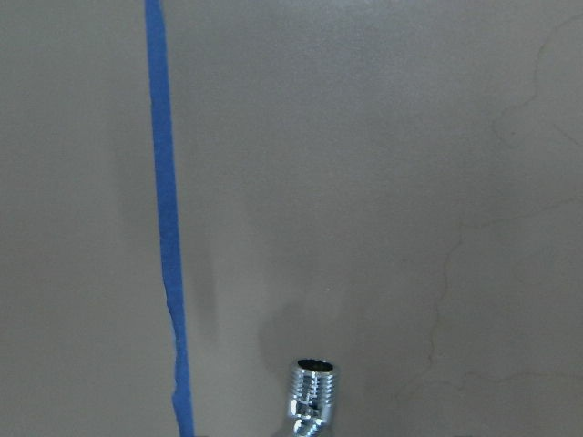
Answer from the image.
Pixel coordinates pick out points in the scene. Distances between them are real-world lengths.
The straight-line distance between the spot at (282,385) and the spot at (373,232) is 0.085 metres.
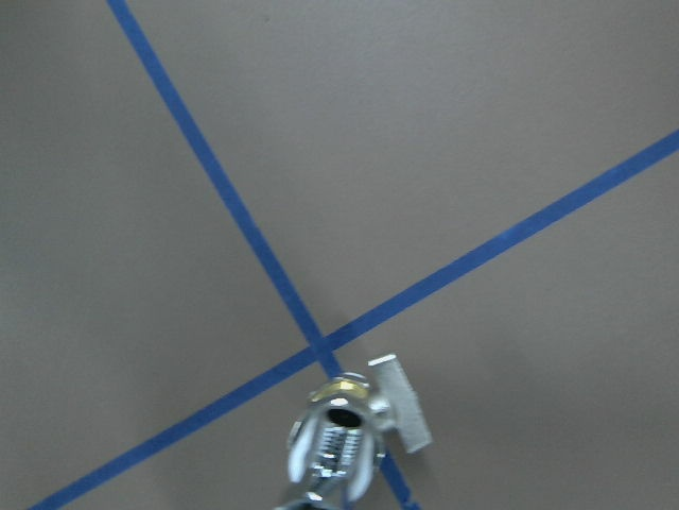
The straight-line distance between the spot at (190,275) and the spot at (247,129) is 0.095 metres.
